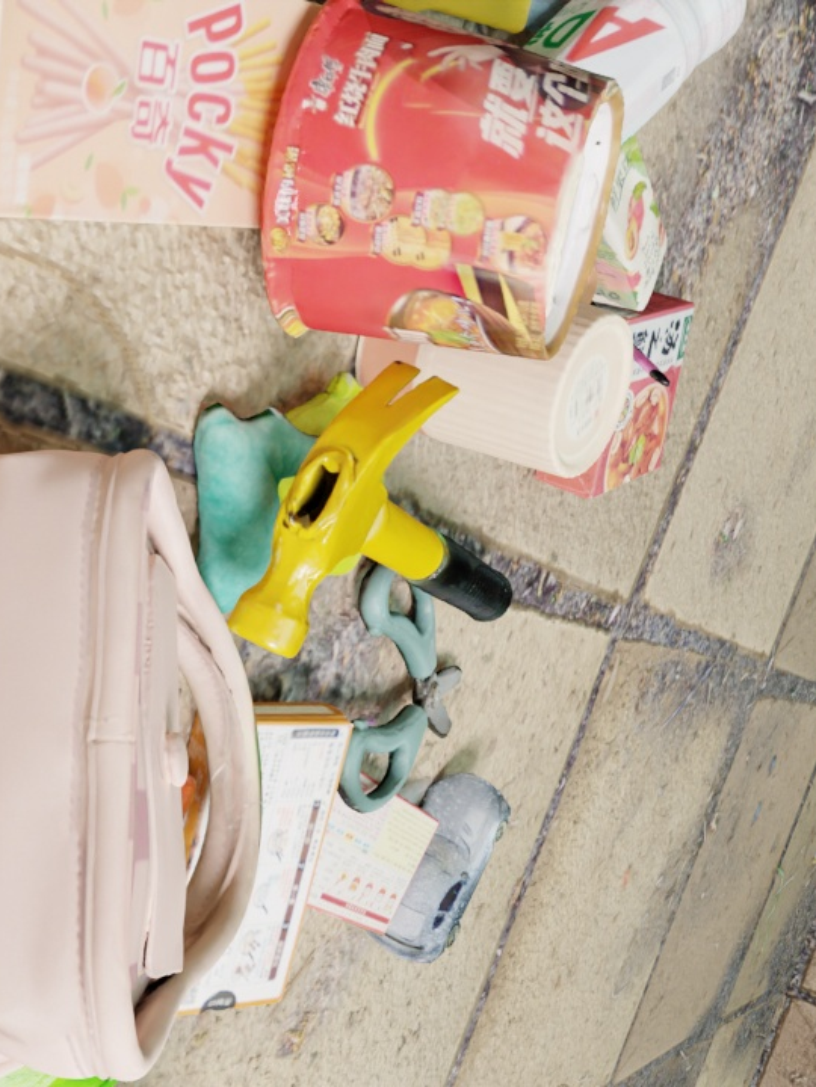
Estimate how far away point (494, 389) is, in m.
0.617
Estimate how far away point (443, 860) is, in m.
0.840
